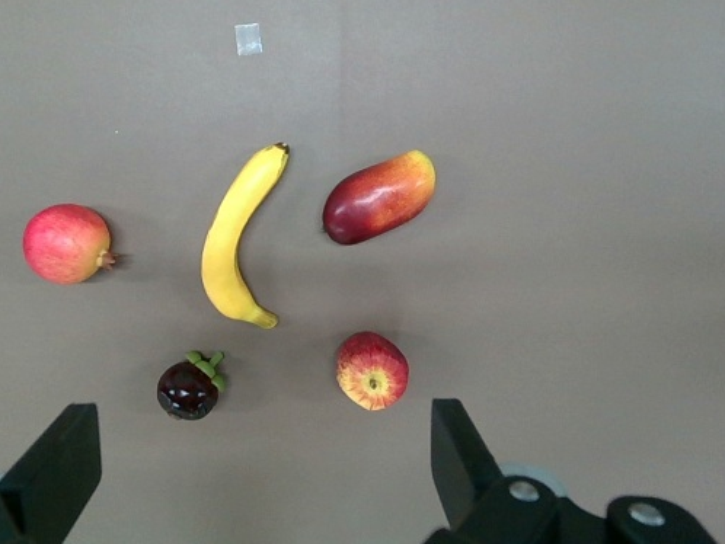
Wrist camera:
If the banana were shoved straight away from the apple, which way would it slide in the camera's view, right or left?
left
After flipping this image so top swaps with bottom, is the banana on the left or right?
left
